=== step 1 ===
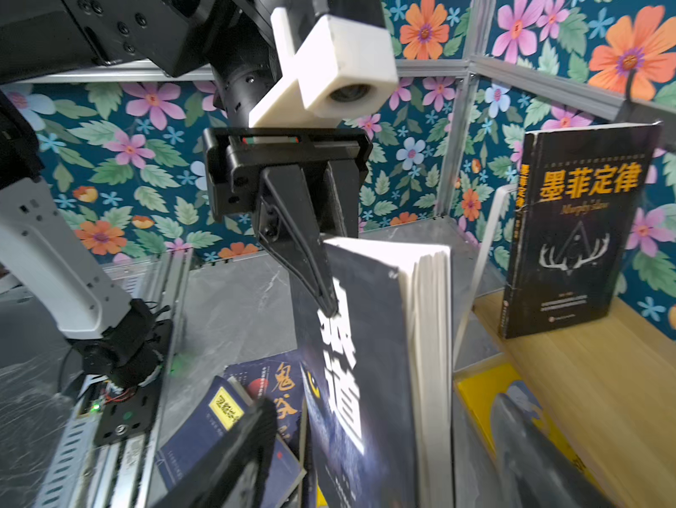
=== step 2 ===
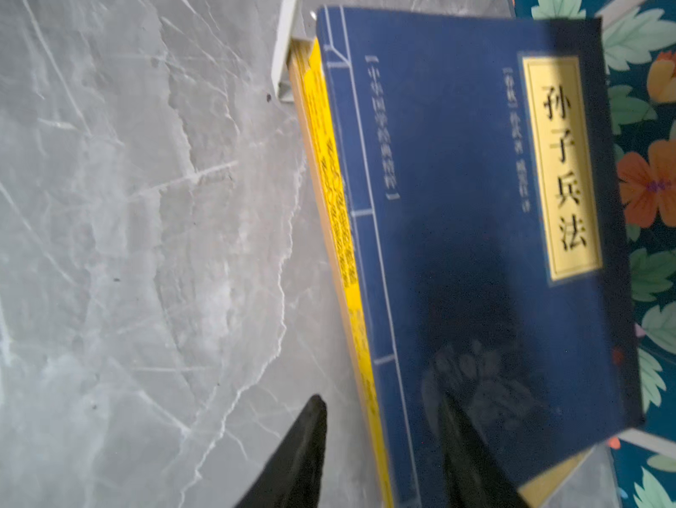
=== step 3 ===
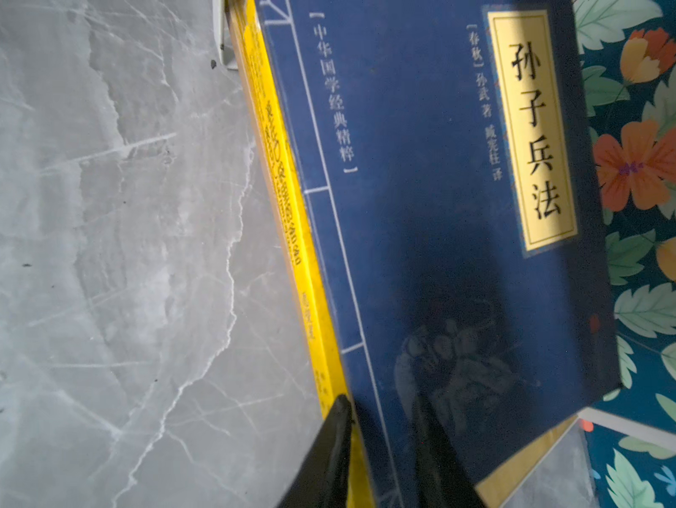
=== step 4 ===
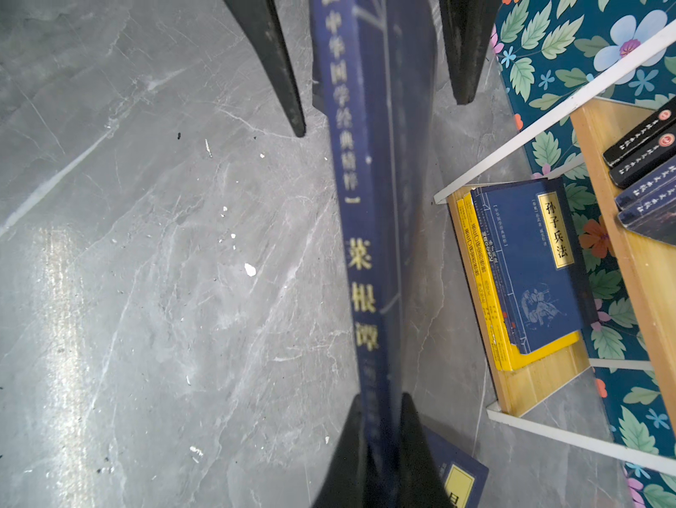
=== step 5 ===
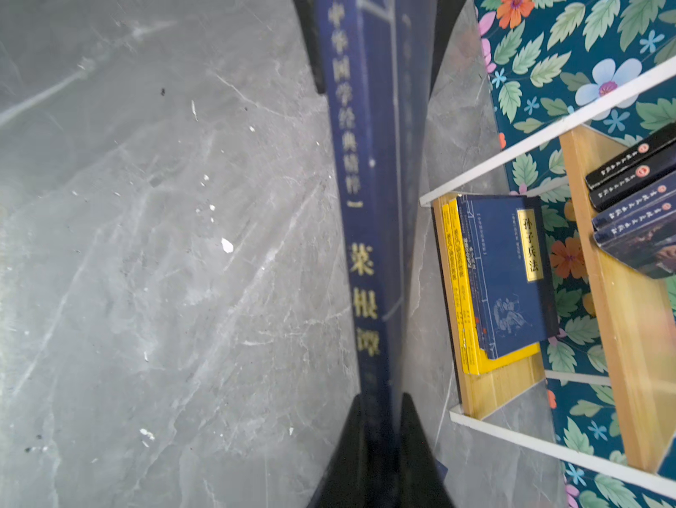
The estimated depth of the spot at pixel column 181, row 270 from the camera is 27.2 cm.
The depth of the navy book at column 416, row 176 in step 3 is 9.8 cm.
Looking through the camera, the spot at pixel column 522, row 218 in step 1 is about 25.1 cm away.
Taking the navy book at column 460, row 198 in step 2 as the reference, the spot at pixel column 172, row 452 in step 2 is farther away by 4.2 cm.
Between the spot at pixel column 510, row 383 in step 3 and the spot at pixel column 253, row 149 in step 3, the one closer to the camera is the spot at pixel column 510, row 383 in step 3.
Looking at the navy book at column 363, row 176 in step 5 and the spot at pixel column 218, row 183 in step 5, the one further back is the spot at pixel column 218, row 183 in step 5.
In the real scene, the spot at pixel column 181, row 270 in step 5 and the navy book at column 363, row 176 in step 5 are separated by 25.9 cm, point to point.
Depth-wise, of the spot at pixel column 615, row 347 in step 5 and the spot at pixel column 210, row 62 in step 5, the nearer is the spot at pixel column 615, row 347 in step 5.
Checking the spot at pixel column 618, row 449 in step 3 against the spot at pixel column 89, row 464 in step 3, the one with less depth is the spot at pixel column 89, row 464 in step 3.
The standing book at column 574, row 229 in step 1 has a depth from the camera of 26.0 cm.
